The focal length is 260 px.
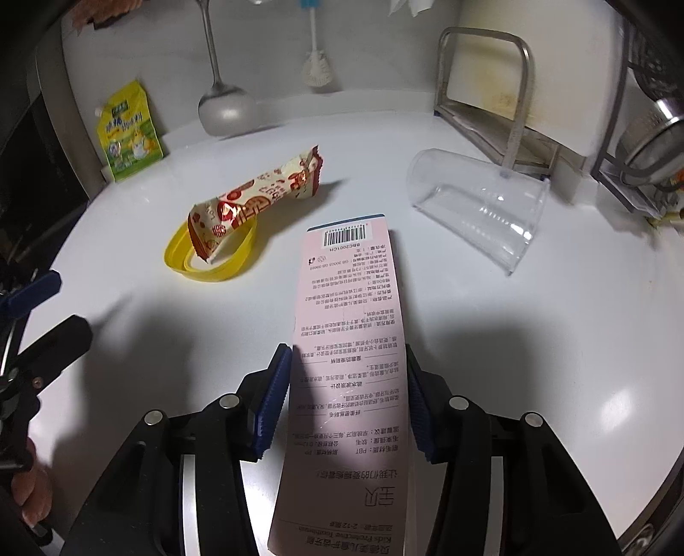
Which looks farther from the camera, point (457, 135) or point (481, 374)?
point (457, 135)

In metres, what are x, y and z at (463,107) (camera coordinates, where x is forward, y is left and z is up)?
(0.298, -0.183, 0.282)

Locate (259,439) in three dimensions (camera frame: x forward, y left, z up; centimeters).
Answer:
(6.9, 2.6, -4.6)

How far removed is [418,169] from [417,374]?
142mm

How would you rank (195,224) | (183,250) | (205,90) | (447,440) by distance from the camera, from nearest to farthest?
(447,440) → (195,224) → (183,250) → (205,90)

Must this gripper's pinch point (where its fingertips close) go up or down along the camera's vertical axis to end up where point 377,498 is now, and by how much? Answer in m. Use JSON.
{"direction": "down", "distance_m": 0.034}

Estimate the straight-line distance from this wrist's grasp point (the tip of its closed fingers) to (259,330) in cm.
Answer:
5.4

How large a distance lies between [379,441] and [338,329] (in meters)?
0.055

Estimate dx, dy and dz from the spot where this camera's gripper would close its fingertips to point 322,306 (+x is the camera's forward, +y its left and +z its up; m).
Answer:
(0.003, 0.012, 0.029)

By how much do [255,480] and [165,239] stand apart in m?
0.216

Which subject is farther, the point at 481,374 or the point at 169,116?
the point at 169,116

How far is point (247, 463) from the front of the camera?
0.334 ft

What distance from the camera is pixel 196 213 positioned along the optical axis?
0.142m

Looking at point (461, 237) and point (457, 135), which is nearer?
point (461, 237)

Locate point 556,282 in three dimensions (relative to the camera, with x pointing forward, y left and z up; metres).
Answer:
(0.151, -0.161, 0.008)

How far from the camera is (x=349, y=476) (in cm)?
7.8

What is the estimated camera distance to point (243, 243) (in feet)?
0.539

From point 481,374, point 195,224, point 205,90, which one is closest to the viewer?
point 481,374

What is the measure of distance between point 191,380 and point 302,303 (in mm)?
80

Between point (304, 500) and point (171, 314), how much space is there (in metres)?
0.145

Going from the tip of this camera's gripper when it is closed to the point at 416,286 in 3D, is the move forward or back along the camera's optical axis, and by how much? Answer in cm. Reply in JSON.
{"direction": "forward", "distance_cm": 2.7}

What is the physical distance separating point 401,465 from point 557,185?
1.109ft

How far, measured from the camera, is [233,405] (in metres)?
0.075

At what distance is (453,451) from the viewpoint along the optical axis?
62 millimetres

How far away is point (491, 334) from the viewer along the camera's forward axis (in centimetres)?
13.4

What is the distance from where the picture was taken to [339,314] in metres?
0.126

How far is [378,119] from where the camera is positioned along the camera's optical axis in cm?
33.8
